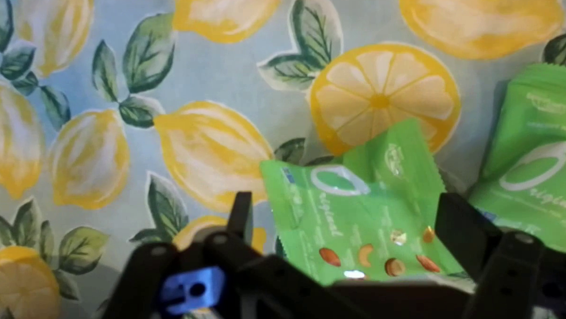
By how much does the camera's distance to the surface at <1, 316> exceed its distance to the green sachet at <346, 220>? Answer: 11.6 centimeters
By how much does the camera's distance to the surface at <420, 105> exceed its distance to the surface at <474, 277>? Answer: 6.0 centimeters
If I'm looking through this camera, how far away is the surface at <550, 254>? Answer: 11.5 centimeters
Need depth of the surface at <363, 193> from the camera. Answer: 18.0 centimeters
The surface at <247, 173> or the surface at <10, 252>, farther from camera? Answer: the surface at <10, 252>
